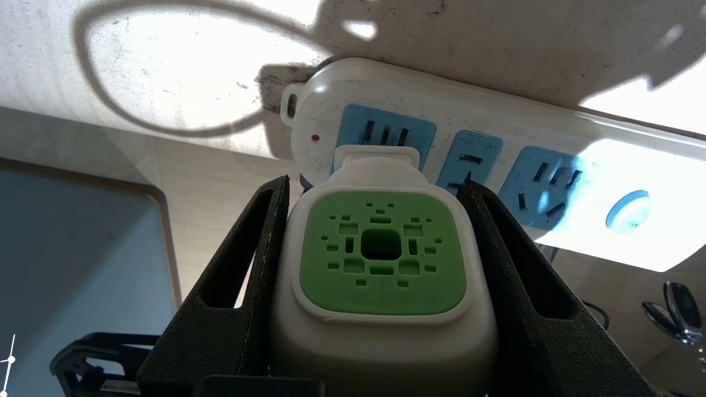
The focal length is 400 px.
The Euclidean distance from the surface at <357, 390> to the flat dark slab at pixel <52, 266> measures 1.11m.
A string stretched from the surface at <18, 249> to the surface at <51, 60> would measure 1.00m.
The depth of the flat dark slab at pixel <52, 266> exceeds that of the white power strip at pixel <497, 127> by 0.77m.
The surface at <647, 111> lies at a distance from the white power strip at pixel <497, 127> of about 0.07m.
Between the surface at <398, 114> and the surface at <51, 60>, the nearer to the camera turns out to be the surface at <398, 114>.
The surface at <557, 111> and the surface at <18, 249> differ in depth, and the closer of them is the surface at <557, 111>.
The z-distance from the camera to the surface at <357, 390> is 0.07m.
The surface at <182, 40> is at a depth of 0.17m.
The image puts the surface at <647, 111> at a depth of 0.16m.
